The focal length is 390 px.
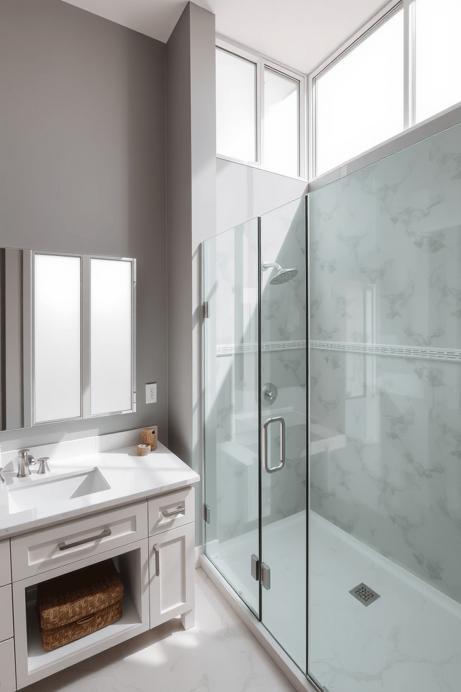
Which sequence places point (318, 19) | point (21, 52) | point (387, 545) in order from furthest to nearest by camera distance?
point (318, 19) → point (21, 52) → point (387, 545)

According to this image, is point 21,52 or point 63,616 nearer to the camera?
point 63,616

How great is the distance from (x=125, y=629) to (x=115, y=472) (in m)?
0.61

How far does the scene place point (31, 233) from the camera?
1853mm

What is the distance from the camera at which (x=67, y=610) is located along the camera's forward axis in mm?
1475

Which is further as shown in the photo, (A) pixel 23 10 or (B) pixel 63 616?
(A) pixel 23 10

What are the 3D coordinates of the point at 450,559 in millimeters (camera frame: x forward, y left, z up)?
(1157, -656, -637)

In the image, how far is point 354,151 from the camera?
2.42 meters

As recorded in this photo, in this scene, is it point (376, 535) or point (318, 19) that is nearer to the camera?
point (376, 535)

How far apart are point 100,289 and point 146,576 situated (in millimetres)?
1344

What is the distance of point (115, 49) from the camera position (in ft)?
6.80

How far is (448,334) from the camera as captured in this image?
1144 mm

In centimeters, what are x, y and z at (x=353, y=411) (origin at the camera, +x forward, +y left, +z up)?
(144, -46, -24)

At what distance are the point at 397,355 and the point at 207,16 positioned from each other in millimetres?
2044

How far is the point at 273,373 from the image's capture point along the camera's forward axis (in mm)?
1568

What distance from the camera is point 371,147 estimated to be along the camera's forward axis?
7.43 feet

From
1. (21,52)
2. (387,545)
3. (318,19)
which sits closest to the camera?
(387,545)

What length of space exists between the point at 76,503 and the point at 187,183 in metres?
1.58

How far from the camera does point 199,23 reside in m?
2.01

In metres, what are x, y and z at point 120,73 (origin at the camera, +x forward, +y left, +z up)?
(2.09, 0.59, 1.46)

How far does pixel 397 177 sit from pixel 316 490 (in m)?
1.10

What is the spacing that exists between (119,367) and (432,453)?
152 centimetres

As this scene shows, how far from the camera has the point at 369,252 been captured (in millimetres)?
1349
